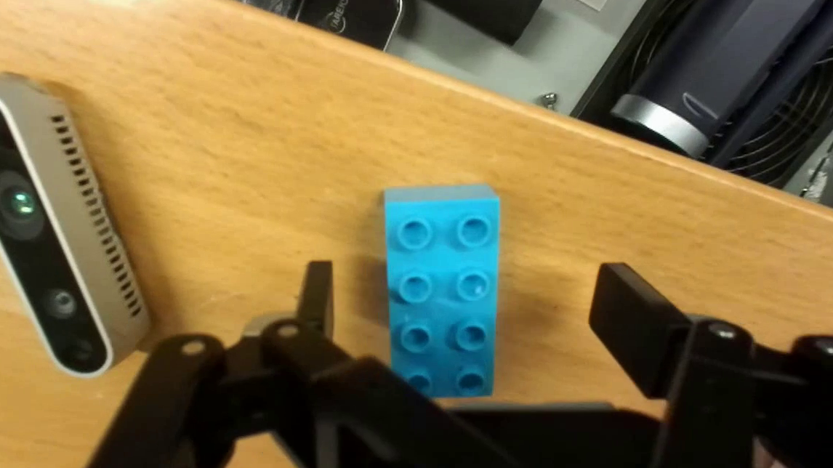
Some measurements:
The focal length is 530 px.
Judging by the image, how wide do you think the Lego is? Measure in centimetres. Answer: 3.4 centimetres
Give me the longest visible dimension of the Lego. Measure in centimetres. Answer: 6.9 centimetres
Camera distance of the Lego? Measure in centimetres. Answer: 15.8 centimetres
